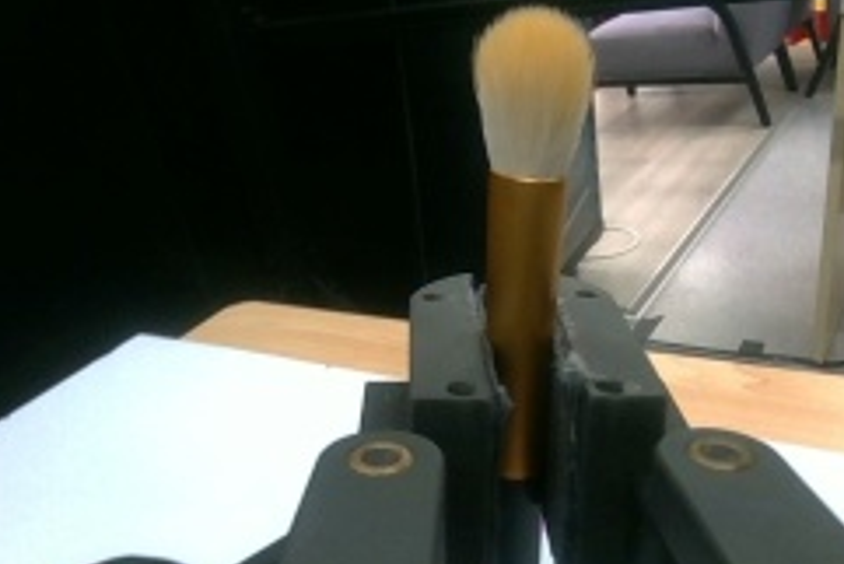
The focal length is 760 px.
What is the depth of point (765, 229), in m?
2.193
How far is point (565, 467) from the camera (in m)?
0.091
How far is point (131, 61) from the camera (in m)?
1.279
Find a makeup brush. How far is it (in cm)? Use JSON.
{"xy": [530, 57], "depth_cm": 8.6}
